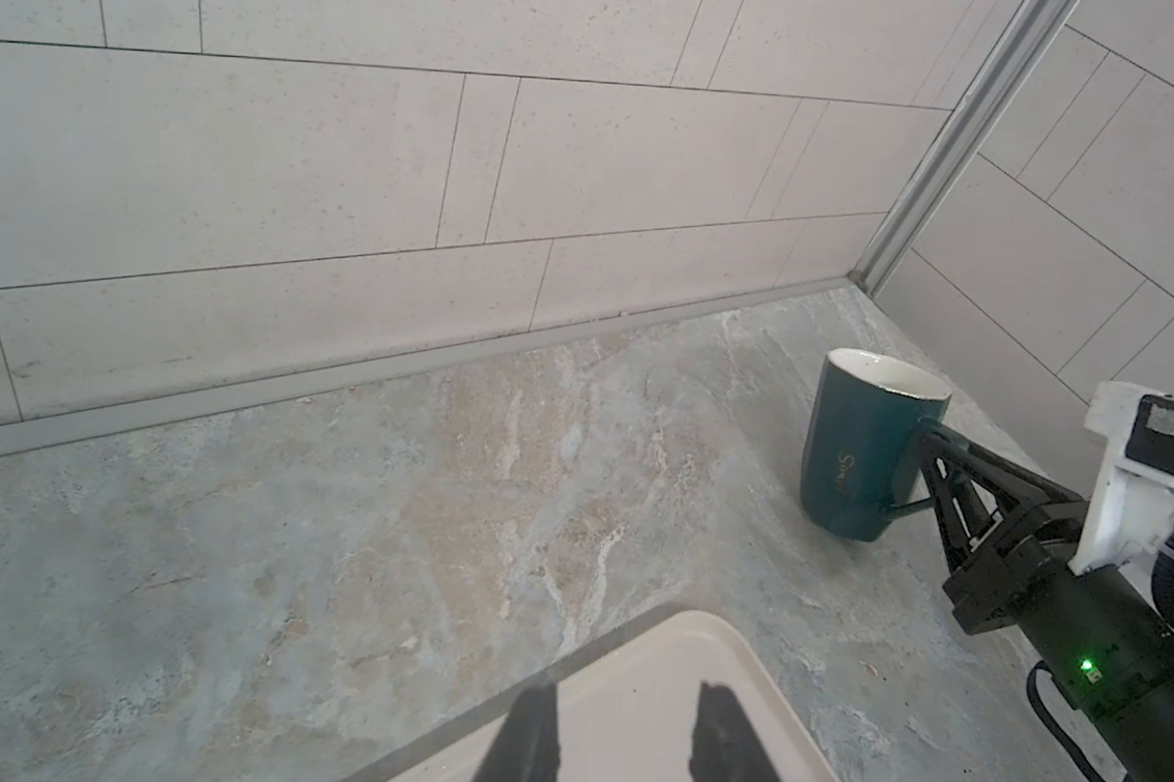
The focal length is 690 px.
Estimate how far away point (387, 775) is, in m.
0.321
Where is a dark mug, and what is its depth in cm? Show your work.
Pixel: (881, 400)
Edge pixels: (846, 537), (893, 358)
Apparent size = √((893 − 846)² + (537 − 358)²) = 185 px
Actual size ≈ 12.4 cm
Distance from the camera = focal length × actual size ÷ apparent size = 690 × 12.4 ÷ 185 = 46.2 cm
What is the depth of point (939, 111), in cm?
72.8
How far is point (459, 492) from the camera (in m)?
0.439
